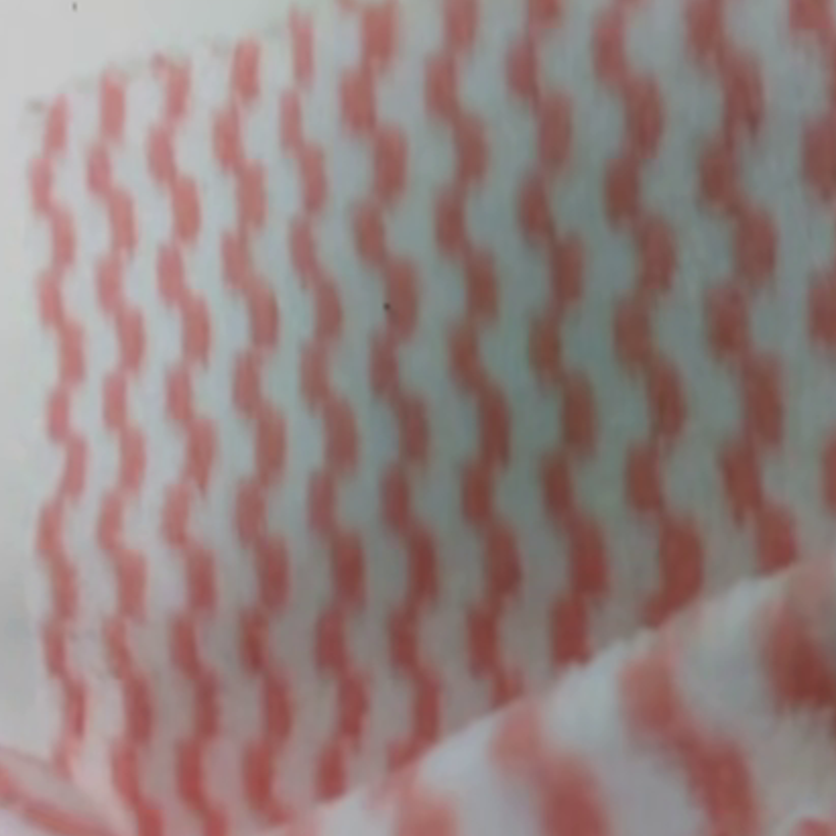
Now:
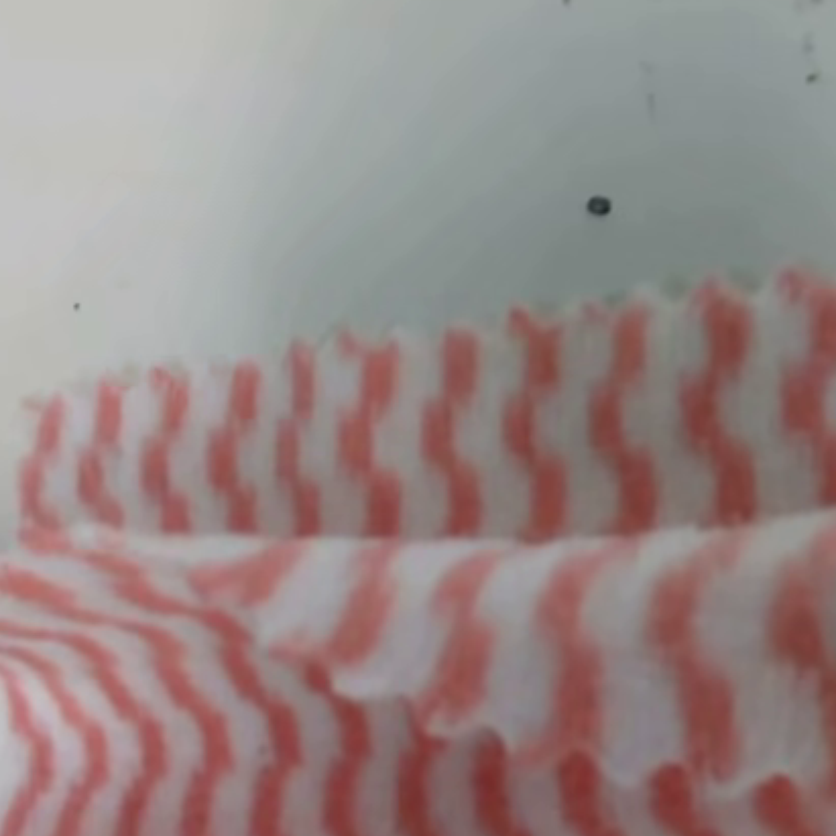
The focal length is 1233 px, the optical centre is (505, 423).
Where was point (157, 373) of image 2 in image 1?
[158, 59]
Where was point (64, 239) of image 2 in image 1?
out of view
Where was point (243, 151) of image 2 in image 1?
out of view
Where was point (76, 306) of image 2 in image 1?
[76, 3]
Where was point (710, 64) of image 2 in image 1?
out of view
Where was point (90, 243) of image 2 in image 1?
out of view
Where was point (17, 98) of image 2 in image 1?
out of view
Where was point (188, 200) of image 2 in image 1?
out of view
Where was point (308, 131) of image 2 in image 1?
out of view
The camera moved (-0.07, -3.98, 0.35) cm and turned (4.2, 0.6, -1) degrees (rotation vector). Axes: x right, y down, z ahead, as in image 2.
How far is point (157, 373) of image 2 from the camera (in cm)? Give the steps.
Match in image 1: (158, 59)
Lens distortion: small
With the camera's turn undone = (158, 59) rotated by (-4.2, -0.6, 1) degrees = (156, 148)
Disparity in y = 148 - 373 = -225 px
Pixels from centre = 148 - 423 = -275 px
Depth = (focal length * move down - pixels from centre * move ahead) / disparity = (1233 * (-3.98) - (-275) * 0.35) / (-225) = (-4907.34 - (-96.25)) / (-225) = -4811.09 / (-225) = 21.4 cm
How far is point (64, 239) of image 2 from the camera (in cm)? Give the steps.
Match in image 1: out of view, so can't triangulate
Depth: about 23.3 cm
